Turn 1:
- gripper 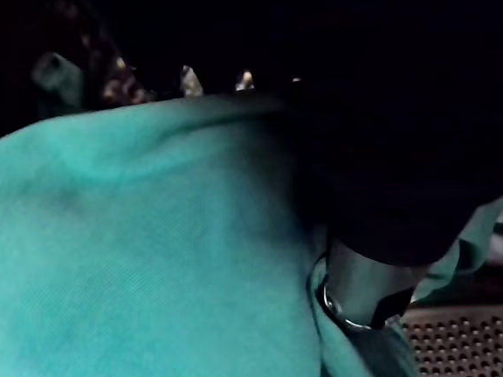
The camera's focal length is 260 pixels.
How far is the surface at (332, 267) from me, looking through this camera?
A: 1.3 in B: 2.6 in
B
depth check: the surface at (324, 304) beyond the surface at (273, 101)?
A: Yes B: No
B
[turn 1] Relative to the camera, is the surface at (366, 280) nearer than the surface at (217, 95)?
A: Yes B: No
A
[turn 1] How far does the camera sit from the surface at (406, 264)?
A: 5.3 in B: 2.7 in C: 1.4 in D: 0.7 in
B
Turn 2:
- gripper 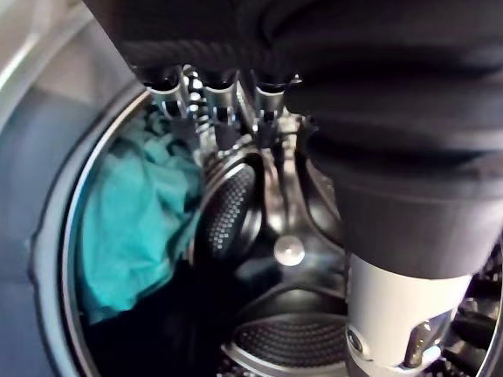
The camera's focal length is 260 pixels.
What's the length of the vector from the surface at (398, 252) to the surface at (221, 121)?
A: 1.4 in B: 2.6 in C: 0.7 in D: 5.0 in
D
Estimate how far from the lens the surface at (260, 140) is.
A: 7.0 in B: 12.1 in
A
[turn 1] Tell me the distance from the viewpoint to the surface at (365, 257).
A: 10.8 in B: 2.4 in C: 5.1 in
B
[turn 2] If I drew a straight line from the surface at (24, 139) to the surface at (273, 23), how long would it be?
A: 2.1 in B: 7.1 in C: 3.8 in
B
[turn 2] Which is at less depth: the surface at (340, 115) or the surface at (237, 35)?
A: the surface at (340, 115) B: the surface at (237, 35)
A
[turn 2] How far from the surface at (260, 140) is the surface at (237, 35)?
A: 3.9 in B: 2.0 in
A
